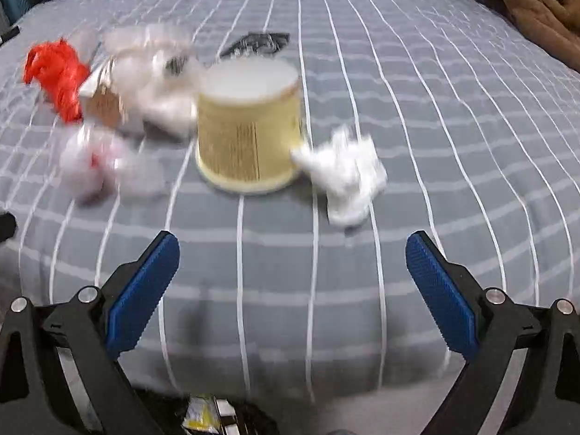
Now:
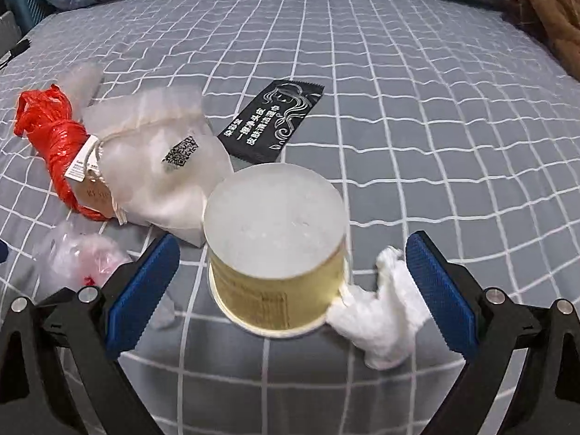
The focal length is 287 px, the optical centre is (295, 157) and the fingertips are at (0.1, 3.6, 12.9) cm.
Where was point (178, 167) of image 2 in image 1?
[174, 75]
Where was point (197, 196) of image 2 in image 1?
[187, 103]
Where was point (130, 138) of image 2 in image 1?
[138, 53]
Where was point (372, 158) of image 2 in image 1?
[330, 82]
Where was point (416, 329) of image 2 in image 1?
[371, 195]
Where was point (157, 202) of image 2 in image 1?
[156, 101]
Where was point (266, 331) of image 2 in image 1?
[240, 184]
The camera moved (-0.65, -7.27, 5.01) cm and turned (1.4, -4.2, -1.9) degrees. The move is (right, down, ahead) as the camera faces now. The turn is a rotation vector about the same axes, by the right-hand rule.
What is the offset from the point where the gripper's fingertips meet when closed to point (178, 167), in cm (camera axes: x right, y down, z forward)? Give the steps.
In image 1: (174, 75)
Lens distortion: too large to triangulate
Depth by eye ≈ 17.5 cm
Right of the camera ≈ -7.5 cm
Down from the camera ≈ 0.6 cm
Offset = (right, down, depth) - fingertips = (-7.5, 0.6, 17.5) - (0.1, 3.6, 12.9) = (-7.6, -3.0, 4.6) cm
Between the fingers? no
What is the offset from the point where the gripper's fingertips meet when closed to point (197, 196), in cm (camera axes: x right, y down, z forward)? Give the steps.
In image 1: (187, 103)
Lens distortion: too large to triangulate
Depth by eye ≈ 18.3 cm
Right of the camera ≈ -6.5 cm
Down from the camera ≈ 2.6 cm
Offset = (right, down, depth) - fingertips = (-6.5, 2.6, 18.3) - (0.1, 3.6, 12.9) = (-6.6, -1.0, 5.4) cm
Between the fingers? no
